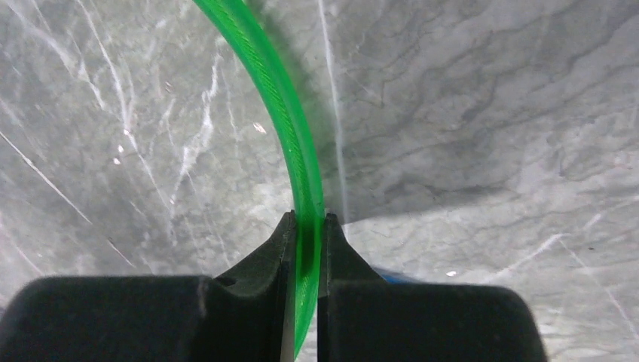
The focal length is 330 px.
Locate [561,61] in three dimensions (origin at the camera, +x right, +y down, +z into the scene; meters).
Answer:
(0.068, -0.034, 0.093)

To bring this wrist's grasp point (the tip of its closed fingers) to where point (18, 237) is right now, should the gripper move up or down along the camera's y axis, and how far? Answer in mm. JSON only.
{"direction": "down", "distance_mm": 29}

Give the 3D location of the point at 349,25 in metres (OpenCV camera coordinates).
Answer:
(0.008, -0.049, 0.104)

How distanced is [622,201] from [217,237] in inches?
7.12

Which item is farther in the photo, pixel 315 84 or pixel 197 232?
pixel 197 232

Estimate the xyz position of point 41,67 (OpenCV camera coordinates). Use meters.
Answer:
(-0.133, -0.052, 0.152)

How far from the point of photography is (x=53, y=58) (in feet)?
0.480

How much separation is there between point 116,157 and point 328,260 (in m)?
0.144

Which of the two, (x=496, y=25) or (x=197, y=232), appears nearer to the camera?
(x=496, y=25)

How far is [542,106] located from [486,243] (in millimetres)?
60

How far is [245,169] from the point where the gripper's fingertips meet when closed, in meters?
0.039

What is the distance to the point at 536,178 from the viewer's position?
0.114 metres

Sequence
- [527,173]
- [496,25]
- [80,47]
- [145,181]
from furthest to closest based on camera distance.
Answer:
1. [145,181]
2. [80,47]
3. [527,173]
4. [496,25]

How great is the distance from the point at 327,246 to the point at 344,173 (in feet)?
0.142

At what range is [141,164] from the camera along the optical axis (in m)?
0.170

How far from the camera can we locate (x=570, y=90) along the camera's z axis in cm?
9.6

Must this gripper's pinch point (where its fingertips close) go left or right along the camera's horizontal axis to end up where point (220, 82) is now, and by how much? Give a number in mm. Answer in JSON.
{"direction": "left", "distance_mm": 36}

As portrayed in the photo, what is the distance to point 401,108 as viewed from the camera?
114 mm

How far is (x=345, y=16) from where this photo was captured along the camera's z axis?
0.337 ft

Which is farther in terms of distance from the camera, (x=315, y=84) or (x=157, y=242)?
(x=157, y=242)

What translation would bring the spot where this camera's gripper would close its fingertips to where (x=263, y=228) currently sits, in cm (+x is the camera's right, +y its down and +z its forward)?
(-2.6, 0.7, 2.1)

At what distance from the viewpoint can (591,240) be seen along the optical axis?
0.121 meters

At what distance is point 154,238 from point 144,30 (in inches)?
5.09

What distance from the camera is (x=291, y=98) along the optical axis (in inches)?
4.60

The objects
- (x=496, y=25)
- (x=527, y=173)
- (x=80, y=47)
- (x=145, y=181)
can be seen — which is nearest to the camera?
(x=496, y=25)

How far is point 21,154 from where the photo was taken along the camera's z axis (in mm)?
196

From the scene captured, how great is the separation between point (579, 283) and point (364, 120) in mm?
112
